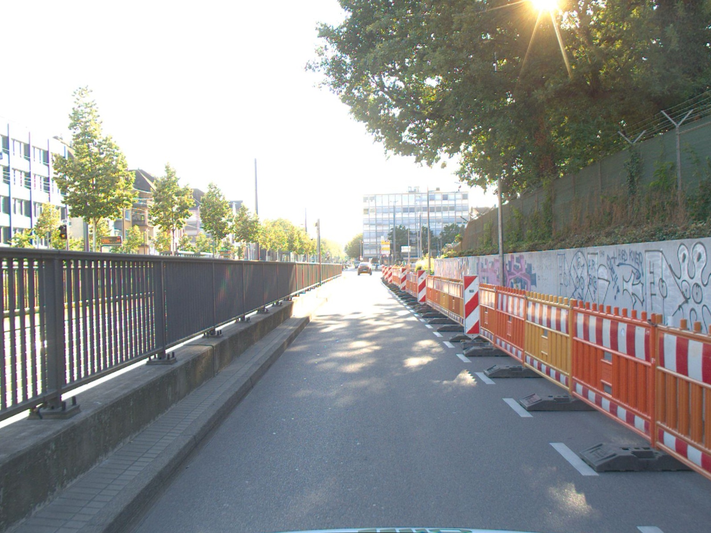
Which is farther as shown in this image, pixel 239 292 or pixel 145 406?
pixel 239 292

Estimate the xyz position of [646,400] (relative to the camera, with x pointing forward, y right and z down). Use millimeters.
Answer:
(5776, 2371, 1044)

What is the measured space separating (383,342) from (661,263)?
17.0 ft

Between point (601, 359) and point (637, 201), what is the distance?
1093 centimetres

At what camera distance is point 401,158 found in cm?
3418

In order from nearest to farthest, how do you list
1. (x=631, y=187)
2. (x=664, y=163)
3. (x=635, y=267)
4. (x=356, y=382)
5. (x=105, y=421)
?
(x=105, y=421)
(x=356, y=382)
(x=635, y=267)
(x=664, y=163)
(x=631, y=187)

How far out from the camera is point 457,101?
70.5 ft

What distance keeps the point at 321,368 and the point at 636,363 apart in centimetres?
537

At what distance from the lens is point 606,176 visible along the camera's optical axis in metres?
19.1

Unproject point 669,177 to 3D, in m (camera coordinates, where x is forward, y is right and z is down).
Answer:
(15.11, 6.69, -1.82)

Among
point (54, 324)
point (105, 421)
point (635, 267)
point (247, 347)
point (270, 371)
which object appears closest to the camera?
point (54, 324)

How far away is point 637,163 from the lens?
16726 millimetres

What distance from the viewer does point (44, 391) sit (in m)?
4.38

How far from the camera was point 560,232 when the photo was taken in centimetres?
2333

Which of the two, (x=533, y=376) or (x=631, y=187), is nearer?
(x=533, y=376)

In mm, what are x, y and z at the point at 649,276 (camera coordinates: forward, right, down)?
(12195, 5047, 173)

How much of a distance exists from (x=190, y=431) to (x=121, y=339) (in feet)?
3.03

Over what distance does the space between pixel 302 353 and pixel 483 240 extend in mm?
28126

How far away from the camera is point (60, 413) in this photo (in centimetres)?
453

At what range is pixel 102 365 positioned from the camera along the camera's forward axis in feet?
17.9

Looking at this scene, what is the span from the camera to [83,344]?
5.10m

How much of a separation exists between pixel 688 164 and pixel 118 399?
1256 centimetres

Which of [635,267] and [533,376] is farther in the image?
[635,267]
